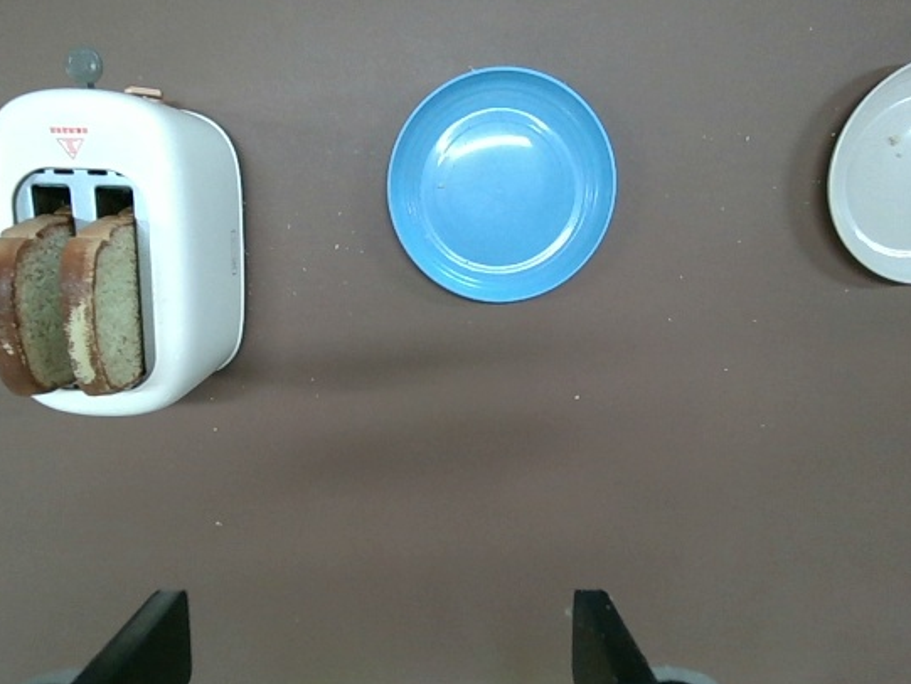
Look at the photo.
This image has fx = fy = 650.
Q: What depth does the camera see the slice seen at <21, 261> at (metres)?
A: 0.376 m
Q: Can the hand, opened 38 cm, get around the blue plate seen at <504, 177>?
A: yes
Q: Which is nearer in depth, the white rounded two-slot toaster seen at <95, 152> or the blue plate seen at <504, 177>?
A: the white rounded two-slot toaster
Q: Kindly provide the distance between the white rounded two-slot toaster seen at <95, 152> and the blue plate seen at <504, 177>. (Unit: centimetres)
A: 32.7 cm
